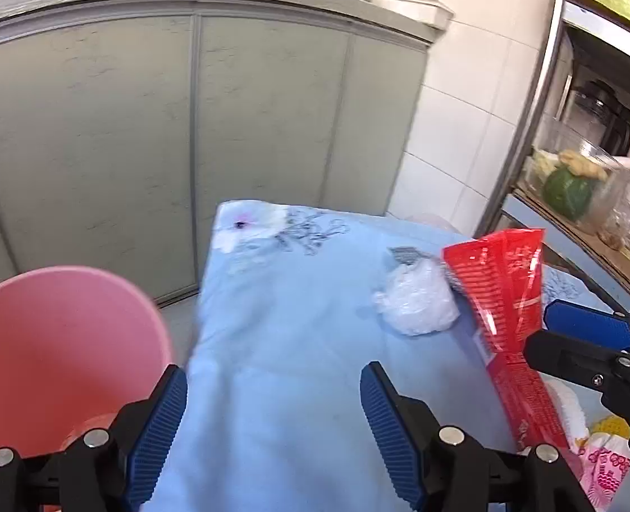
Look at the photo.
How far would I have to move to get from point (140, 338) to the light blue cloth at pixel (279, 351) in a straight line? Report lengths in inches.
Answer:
Roughly 4.7 in.
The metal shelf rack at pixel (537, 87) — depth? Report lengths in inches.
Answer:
Depth: 18.0 in.
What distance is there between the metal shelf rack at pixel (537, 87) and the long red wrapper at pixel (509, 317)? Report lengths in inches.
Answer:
About 18.5 in apart.
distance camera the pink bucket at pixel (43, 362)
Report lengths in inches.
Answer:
Its depth is about 10.4 in.
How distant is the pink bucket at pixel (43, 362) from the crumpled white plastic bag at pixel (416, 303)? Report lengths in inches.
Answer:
Straight line: 14.4 in.
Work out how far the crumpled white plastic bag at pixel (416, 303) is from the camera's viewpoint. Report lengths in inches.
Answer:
It's roughly 10.3 in from the lens.
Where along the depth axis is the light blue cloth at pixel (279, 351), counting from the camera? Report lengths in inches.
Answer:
Maybe 9.6 in.
